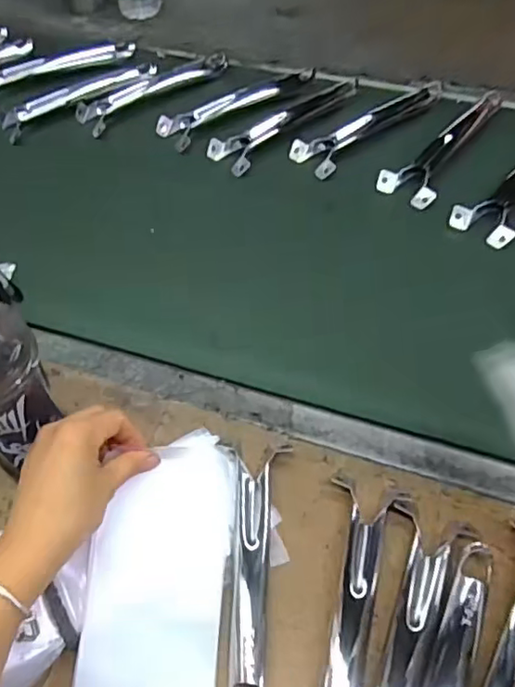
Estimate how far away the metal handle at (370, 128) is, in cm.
69.6
